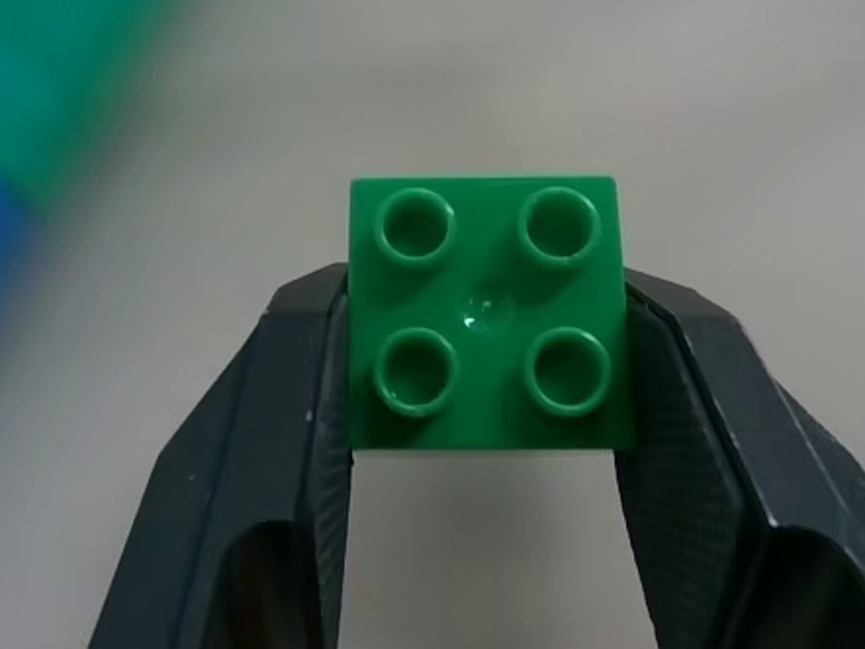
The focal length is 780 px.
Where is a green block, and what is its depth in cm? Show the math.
Location: (486, 280)
Opposite edges: (491, 178), (491, 448)
Span in pixels = 448 − 178 = 270 px
Actual span ≈ 3.1 cm
Distance = focal length × actual span ÷ span in pixels = 780 × 3.1 ÷ 270 = 9.0 cm
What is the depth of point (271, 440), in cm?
6.6
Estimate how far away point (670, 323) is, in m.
0.079
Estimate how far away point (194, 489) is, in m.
0.064
